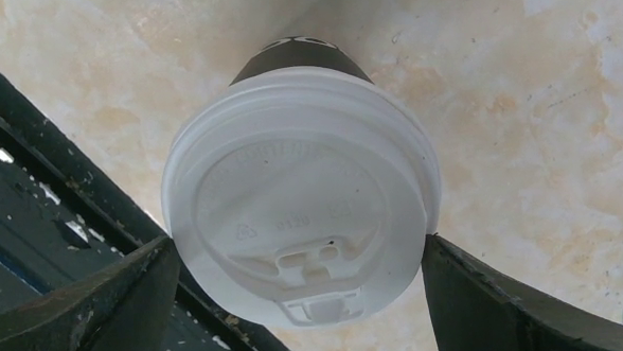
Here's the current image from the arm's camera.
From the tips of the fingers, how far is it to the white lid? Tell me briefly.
The white lid is 2.9 cm away.
